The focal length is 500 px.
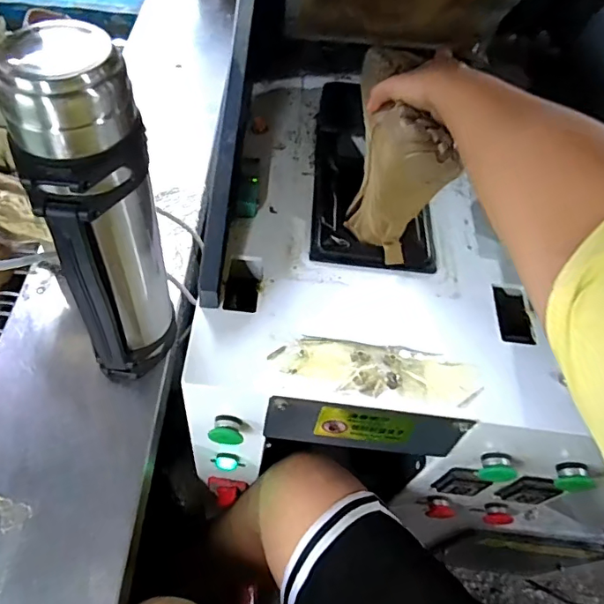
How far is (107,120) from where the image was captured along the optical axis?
0.394 m

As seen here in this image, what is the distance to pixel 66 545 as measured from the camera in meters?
0.526

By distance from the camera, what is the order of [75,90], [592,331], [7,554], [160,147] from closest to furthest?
1. [592,331]
2. [75,90]
3. [7,554]
4. [160,147]

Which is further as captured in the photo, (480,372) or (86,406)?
(86,406)

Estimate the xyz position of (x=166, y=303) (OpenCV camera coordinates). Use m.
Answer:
(-0.179, 0.004, 0.629)

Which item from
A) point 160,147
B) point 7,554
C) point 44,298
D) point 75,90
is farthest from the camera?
point 160,147

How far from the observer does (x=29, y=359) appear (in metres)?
0.636

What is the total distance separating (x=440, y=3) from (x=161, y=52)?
616 mm

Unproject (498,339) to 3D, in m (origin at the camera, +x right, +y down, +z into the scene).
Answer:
(0.210, 0.043, 0.582)

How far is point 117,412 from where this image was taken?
2.022ft

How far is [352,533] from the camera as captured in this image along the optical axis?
1.876ft

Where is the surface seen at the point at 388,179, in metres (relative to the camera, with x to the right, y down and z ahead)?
(0.086, -0.128, 0.551)

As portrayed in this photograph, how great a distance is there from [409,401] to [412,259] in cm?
18.6

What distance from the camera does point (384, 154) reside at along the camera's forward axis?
55.0 centimetres

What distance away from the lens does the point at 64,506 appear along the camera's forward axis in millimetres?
548

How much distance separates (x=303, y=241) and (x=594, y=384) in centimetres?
39.0

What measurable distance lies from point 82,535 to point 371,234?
19.07 inches

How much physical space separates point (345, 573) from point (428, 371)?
0.794 feet

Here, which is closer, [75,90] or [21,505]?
[75,90]

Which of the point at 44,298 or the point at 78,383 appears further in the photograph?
the point at 44,298

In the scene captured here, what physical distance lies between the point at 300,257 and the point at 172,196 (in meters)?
0.348

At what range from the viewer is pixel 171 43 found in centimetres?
110.5

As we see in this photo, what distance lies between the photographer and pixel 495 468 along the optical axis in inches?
22.82
